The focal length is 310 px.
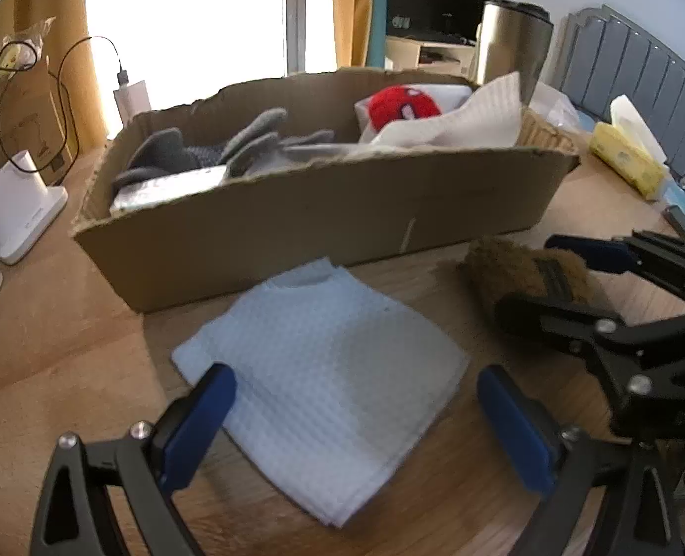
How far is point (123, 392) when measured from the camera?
11.0cm

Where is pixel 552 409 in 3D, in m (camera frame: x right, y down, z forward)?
(0.097, 0.061, 0.106)

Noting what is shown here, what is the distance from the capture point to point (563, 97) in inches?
10.32

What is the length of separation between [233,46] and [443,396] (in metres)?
1.268

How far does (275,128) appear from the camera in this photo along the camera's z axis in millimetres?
132

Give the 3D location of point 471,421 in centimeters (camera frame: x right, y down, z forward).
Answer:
(5.3, 5.9, 10.7)

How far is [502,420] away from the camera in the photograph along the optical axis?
3.25 inches

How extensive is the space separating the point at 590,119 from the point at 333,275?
1960 mm

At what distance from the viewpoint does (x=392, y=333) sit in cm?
12.9

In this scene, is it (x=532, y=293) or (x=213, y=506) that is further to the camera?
(x=532, y=293)

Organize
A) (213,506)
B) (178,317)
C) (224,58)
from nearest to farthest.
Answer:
(213,506) < (178,317) < (224,58)

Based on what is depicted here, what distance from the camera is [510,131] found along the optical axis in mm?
123

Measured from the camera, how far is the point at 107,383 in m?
0.111

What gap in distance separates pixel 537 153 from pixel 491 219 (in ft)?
0.162

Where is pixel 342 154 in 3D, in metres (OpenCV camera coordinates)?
(0.000, -0.054, 0.125)

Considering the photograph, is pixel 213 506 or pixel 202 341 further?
pixel 202 341

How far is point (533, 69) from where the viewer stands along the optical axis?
239 mm

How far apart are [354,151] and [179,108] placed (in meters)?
0.132

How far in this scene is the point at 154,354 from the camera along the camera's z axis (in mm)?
124

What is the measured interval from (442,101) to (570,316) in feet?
0.542

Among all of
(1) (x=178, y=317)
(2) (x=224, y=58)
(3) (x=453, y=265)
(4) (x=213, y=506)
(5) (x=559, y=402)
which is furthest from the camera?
(2) (x=224, y=58)

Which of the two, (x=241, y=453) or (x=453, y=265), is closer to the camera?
(x=241, y=453)

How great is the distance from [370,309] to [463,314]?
0.152 feet
